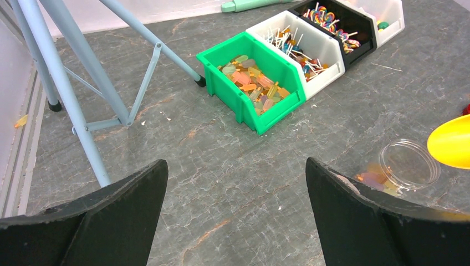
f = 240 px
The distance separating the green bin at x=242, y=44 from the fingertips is 38.6 cm.
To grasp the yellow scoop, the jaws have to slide right.
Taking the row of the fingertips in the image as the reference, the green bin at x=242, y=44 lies above it.
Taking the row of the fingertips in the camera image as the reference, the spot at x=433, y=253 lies below it.
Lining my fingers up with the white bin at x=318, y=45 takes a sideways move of 17.0 cm to the right.
